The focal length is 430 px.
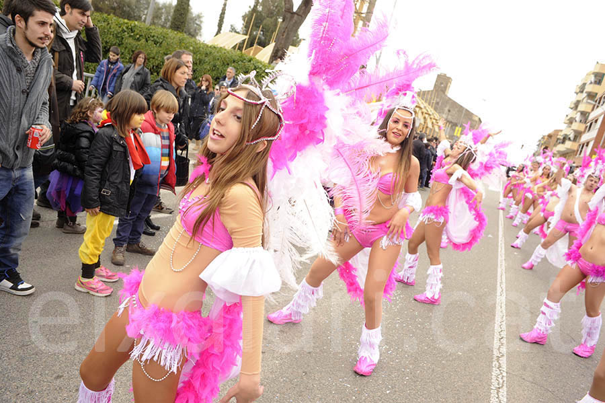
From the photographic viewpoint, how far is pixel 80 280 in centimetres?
352

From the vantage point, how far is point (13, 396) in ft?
7.49

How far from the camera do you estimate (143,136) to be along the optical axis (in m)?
4.16

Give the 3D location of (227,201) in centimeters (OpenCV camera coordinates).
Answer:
(-28, 0, 162)

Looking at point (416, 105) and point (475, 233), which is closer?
point (416, 105)

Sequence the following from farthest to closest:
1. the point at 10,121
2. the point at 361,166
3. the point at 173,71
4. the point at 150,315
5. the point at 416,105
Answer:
the point at 173,71, the point at 416,105, the point at 10,121, the point at 361,166, the point at 150,315

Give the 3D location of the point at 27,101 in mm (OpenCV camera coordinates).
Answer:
(-1862, -675, 2928)

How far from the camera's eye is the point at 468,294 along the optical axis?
595 cm

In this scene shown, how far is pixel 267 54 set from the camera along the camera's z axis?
2409cm

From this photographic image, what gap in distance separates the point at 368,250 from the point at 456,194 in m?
2.36

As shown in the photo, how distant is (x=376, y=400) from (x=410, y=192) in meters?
1.61

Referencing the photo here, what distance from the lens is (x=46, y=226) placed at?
15.1 feet

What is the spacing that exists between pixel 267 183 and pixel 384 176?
1.88 metres

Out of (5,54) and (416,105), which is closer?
(5,54)

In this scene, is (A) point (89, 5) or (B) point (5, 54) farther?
(A) point (89, 5)

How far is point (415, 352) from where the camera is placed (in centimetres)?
393

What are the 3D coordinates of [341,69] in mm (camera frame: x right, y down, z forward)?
(166, -556, 1822)

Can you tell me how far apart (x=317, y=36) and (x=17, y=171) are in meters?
2.37

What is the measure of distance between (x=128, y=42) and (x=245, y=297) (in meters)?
12.7

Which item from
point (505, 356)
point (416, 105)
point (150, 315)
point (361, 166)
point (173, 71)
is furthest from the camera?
point (173, 71)

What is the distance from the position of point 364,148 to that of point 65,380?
2.17m

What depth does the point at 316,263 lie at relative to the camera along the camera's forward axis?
3668 millimetres

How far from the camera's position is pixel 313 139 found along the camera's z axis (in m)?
1.90
